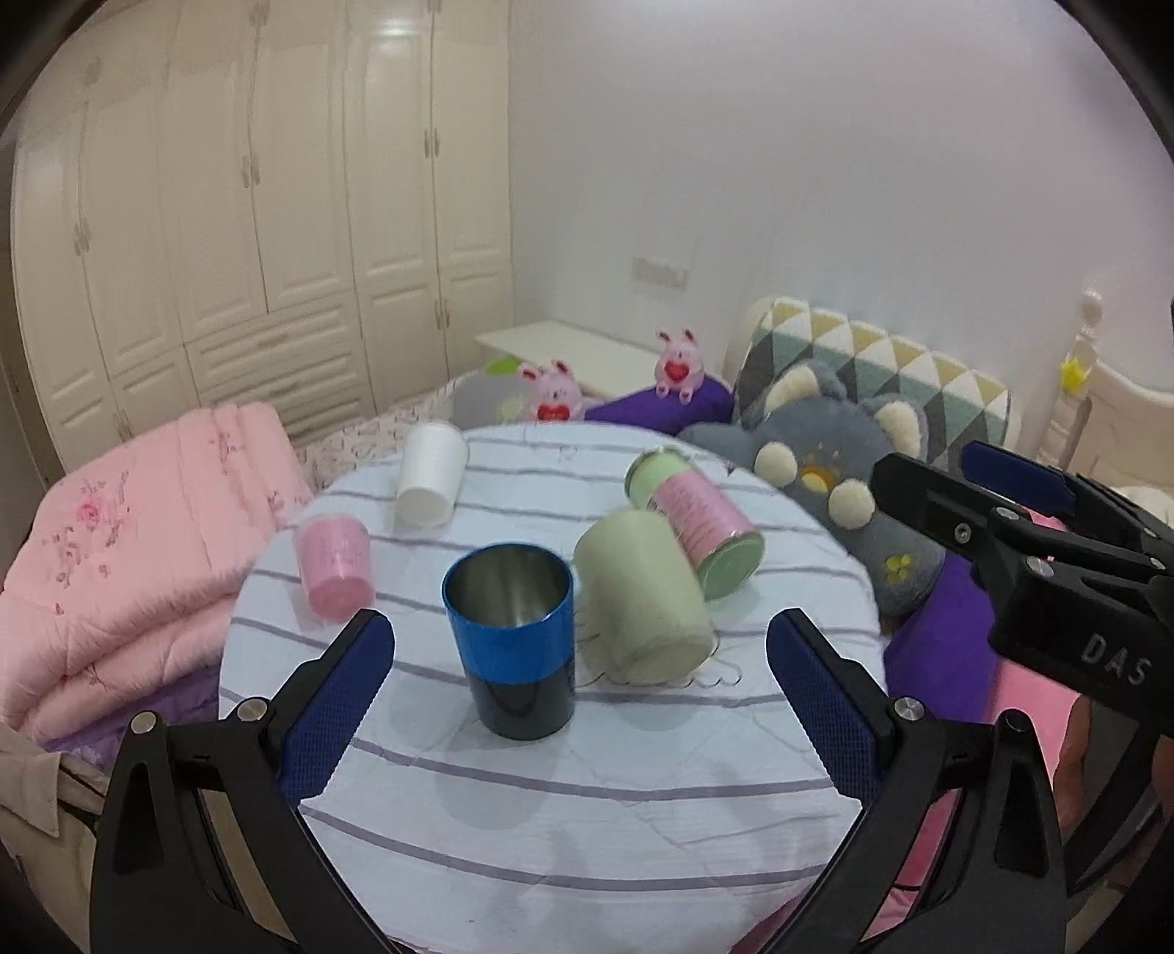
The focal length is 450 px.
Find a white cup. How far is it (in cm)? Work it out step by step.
Position in the image: (430, 472)
Endpoints: (401, 466), (461, 481)
Apparent size = √((461 - 401)² + (481 - 466)²) = 62 px
Actual size ≈ 5.9 cm
Depth = focal length × actual size / apparent size = 450 × 5.9 / 62 = 42.8 cm
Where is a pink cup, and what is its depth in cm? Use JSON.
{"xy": [332, 544], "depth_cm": 31.0}
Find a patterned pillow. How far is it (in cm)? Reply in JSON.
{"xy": [935, 379], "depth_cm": 73.1}
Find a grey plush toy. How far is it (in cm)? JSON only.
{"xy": [817, 445], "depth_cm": 80.5}
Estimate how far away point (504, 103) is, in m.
1.55
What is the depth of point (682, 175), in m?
1.16
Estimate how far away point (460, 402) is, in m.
1.39
